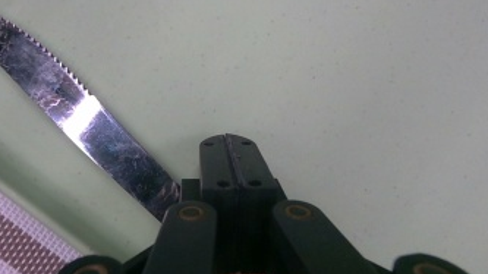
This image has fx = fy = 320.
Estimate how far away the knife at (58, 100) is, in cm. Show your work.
True size ≈ 1.6 cm
Edge pixels: (45, 113), (78, 82)
Apparent size = √((78 - 45)² + (113 - 82)²) = 45 px
Distance = focal length · true size / apparent size = 320 · 1.6 / 45 = 11.4 cm
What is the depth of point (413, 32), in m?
0.130
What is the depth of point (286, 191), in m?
0.120
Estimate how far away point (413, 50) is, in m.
0.130
